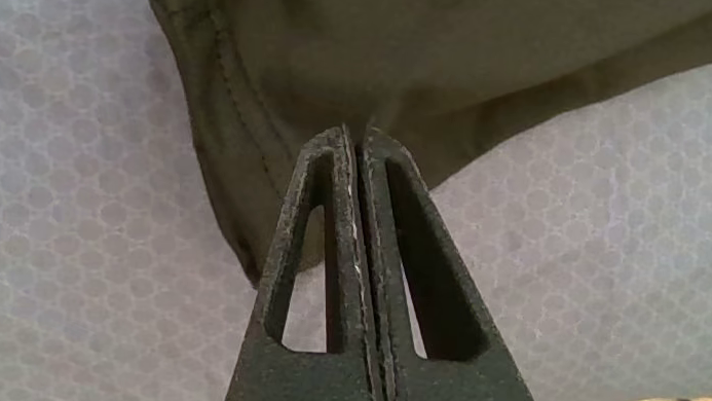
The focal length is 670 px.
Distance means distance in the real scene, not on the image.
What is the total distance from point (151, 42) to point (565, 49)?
0.11m

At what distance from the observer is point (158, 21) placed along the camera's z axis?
0.546ft

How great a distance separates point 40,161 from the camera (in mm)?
169

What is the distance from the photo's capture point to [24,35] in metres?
0.16

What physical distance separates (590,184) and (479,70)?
55mm

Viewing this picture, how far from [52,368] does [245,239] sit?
0.07 m

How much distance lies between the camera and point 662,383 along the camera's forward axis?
0.24 meters

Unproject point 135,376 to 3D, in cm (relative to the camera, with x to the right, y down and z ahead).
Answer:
(-6.5, 5.1, 19.2)

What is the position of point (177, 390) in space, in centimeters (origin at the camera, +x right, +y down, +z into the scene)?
(-5.3, 5.6, 19.6)

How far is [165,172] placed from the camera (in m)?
0.17

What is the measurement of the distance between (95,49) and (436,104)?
0.292 feet

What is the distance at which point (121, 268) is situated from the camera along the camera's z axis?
0.590 feet

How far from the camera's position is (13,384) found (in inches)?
7.32

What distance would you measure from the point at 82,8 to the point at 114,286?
0.07 meters

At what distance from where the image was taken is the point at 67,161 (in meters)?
0.17

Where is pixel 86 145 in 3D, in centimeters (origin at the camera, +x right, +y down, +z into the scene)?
(-7.1, -1.5, 17.0)

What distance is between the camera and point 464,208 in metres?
0.20
